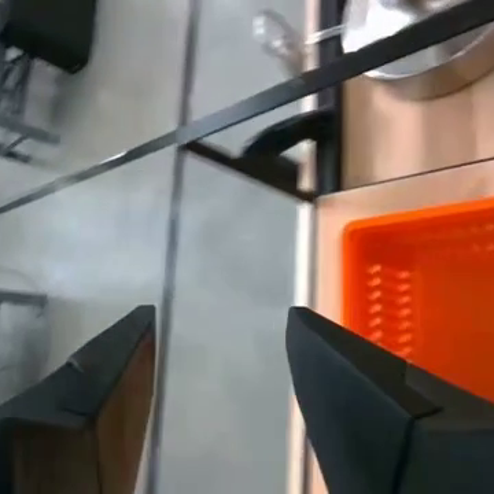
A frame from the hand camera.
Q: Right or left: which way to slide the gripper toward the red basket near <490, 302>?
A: right
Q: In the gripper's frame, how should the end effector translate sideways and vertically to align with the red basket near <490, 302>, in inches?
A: right 5.9 / down 2.0
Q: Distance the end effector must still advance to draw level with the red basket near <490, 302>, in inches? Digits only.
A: 4.5
